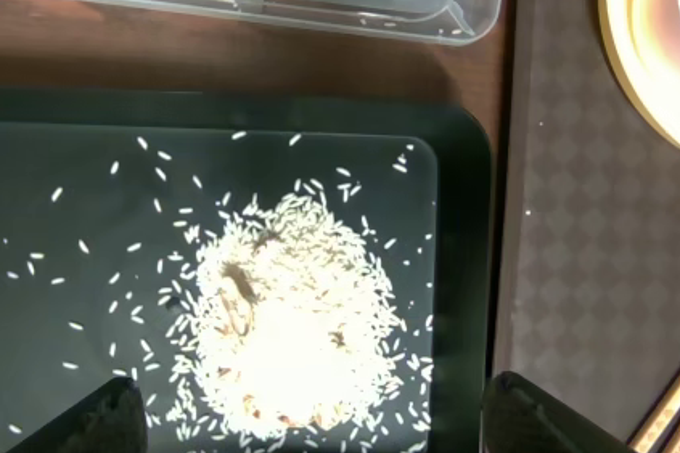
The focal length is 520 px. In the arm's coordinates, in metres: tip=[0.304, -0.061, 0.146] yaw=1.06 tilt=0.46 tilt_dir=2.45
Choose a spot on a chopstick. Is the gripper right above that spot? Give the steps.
Chopstick: pixel (667, 408)
Where the gripper would land: (278, 289)
Offset right in the image ≈ 0.196 m
Offset up in the image ≈ -0.061 m
Image right, in the arm's axes = (cos(yaw), sin(yaw)) = (cos(1.06), sin(1.06)) = (0.489, 0.872)
Image up, in the arm's axes = (-sin(yaw), cos(yaw)) = (-0.872, 0.489)
Move = offset right × image right + offset up × image up = 0.196 × (0.489, 0.872) + (-0.061) × (-0.872, 0.489) = (0.149, 0.141) m
Goal = tip + move = (0.304, -0.061) + (0.149, 0.141) = (0.453, 0.080) m
Length of the move = √(0.149² + 0.141²) = 0.205 m
Lined up (within 0.02 m)? 0.205 ≥ 0.02, so no
